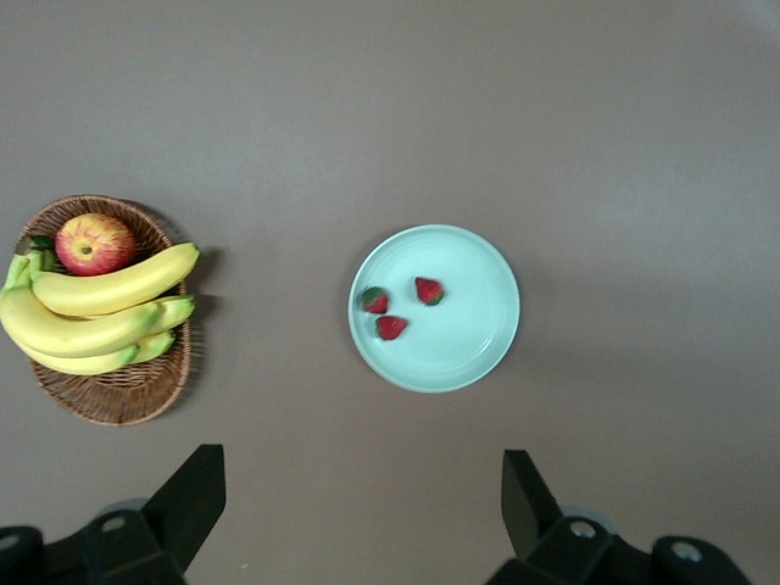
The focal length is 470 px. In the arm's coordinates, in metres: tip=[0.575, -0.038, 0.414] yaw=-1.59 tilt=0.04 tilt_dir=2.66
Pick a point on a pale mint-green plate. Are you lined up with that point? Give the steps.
Pale mint-green plate: pixel (456, 340)
Going straight down, the gripper lands at: (392, 306)
Error right in the picture ≈ 0.078 m
Error up in the picture ≈ -0.044 m
Picture right, in the arm's axes = (cos(yaw), sin(yaw)) = (cos(-1.59), sin(-1.59)) = (-0.019, -1.000)
Picture up, in the arm's axes = (-sin(yaw), cos(yaw)) = (1.000, -0.019)
Move = error right * picture right + error up * picture up = 0.078 * (-0.019, -1.000) + (-0.044) * (1.000, -0.019) = (-0.045, -0.077) m
Goal = tip + move = (0.575, -0.038) + (-0.045, -0.077) = (0.530, -0.115) m
Length of the move = sqrt((-0.045)^2 + (-0.077)^2) = 0.089 m
Lined up (within 0.02 m)? 0.089 >= 0.02, so no
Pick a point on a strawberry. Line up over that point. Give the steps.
Strawberry: pixel (429, 289)
Going straight down, the gripper lands at: (392, 306)
Error right in the picture ≈ 0.045 m
Error up in the picture ≈ 0.022 m
Picture right, in the arm's axes = (cos(yaw), sin(yaw)) = (cos(-1.59), sin(-1.59)) = (-0.019, -1.000)
Picture up, in the arm's axes = (-sin(yaw), cos(yaw)) = (1.000, -0.019)
Move = error right * picture right + error up * picture up = 0.045 * (-0.019, -1.000) + 0.022 * (1.000, -0.019) = (0.021, -0.045) m
Goal = tip + move = (0.575, -0.038) + (0.021, -0.045) = (0.596, -0.083) m
Length of the move = sqrt(0.021^2 + (-0.045)^2) = 0.050 m
Lined up already (within 0.02 m)? 0.050 >= 0.02, so no
